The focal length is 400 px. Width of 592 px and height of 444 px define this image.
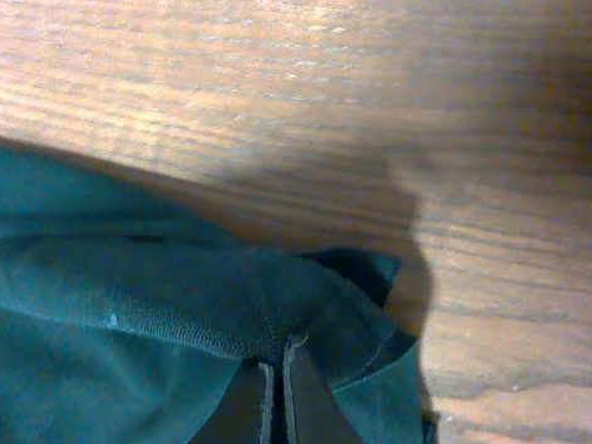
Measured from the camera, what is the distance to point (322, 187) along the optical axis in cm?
18.5

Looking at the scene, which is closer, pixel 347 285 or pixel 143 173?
pixel 347 285

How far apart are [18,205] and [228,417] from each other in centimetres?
21.2

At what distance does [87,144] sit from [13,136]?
0.049 meters

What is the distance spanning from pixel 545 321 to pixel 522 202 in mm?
50

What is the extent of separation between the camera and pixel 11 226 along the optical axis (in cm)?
21.5

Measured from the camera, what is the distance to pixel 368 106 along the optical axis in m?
0.179

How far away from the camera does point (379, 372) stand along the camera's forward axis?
17.8cm

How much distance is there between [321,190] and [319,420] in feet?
0.433

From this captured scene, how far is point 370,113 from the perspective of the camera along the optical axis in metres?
0.179

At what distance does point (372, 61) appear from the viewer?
0.583ft

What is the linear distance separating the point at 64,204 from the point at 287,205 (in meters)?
0.121

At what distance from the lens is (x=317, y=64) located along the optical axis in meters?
0.182

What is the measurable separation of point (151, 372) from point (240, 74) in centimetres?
15.7

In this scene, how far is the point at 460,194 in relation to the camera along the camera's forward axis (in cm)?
17.4

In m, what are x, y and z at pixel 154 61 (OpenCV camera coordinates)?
(-0.070, -0.080, 0.197)

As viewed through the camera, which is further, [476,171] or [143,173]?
[143,173]

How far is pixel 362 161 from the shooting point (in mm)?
181

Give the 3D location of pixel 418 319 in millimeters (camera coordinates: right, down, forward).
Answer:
(54, 43, 180)

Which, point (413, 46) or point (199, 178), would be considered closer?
point (413, 46)

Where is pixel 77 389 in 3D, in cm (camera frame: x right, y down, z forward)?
(-12.0, 9.2, 21.5)
